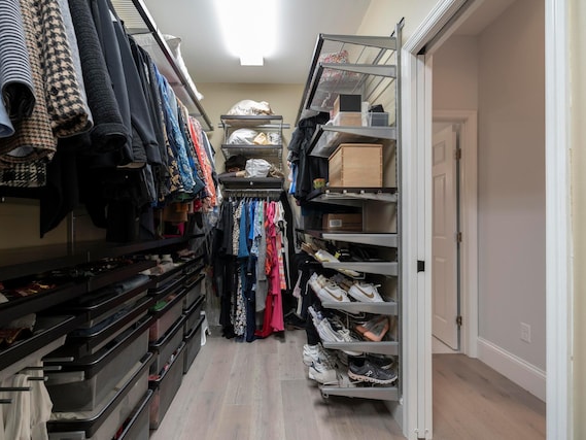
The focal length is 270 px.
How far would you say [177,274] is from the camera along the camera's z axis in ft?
5.78

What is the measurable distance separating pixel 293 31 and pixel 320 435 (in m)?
2.86

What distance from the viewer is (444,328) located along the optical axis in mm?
2484

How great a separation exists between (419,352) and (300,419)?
756 mm

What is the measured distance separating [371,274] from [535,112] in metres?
1.54

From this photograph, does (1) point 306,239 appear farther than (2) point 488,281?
Yes

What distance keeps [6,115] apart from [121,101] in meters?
0.34

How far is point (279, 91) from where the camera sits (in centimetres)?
310

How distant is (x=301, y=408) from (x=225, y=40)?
291cm

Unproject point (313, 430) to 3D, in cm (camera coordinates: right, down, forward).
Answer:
(10, 112, 142)

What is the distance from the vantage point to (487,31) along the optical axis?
7.33 feet

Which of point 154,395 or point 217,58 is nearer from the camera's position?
point 154,395

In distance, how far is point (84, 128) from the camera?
501 millimetres

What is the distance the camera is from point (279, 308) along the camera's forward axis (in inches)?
99.0

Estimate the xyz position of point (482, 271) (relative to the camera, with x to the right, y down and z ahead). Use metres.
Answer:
(1.56, 0.43, 2.29)

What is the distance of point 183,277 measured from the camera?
181cm

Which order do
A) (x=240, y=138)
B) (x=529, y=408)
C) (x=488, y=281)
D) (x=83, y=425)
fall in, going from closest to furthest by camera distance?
1. (x=83, y=425)
2. (x=529, y=408)
3. (x=488, y=281)
4. (x=240, y=138)

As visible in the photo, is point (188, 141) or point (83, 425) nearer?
point (83, 425)

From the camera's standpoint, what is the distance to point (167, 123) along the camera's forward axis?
1.16 m

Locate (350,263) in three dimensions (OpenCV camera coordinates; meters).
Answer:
(0.30, 0.23, 1.42)

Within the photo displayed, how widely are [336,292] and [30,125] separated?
54.5 inches

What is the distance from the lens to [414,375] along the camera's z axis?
139 centimetres

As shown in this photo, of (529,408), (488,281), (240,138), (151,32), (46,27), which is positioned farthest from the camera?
(240,138)
